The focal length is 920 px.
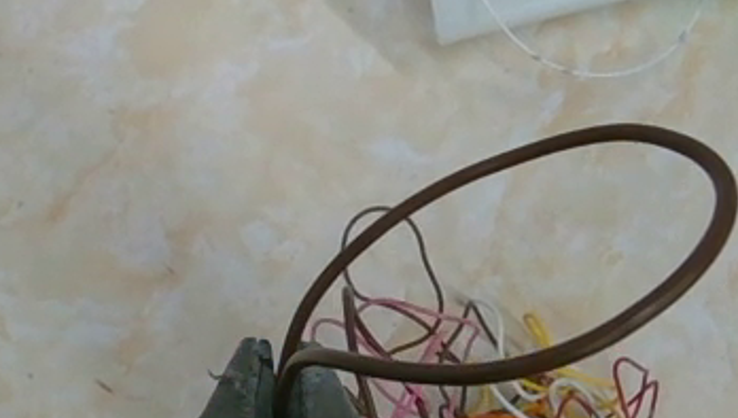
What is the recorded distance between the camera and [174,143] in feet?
1.305

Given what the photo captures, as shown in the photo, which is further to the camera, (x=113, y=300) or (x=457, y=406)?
(x=113, y=300)

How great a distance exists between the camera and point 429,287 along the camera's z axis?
14.73 inches

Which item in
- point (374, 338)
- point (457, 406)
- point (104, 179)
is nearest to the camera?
point (457, 406)

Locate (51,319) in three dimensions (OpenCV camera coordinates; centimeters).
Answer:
(-13.7, 4.8, 38.3)

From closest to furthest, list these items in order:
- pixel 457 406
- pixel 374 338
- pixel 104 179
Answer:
pixel 457 406, pixel 374 338, pixel 104 179

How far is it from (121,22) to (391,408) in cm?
21.2

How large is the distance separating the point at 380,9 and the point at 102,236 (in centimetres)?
15.6

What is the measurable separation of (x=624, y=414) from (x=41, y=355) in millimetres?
238

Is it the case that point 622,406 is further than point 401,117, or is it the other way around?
point 401,117

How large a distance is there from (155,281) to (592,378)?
181mm

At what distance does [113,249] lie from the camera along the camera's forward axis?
1.274 ft

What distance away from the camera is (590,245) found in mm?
373

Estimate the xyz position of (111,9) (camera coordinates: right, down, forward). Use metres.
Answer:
(-0.119, -0.091, 0.416)

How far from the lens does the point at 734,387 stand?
356mm

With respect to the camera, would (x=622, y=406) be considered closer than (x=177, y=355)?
Yes

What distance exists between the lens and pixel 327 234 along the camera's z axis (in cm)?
38.2

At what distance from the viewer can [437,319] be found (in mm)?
370

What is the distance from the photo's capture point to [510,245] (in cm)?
37.5

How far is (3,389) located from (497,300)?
0.694 feet

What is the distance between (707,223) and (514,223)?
0.074 metres

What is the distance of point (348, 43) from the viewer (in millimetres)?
402

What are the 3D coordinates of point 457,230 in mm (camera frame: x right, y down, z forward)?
(35, 9, 379)
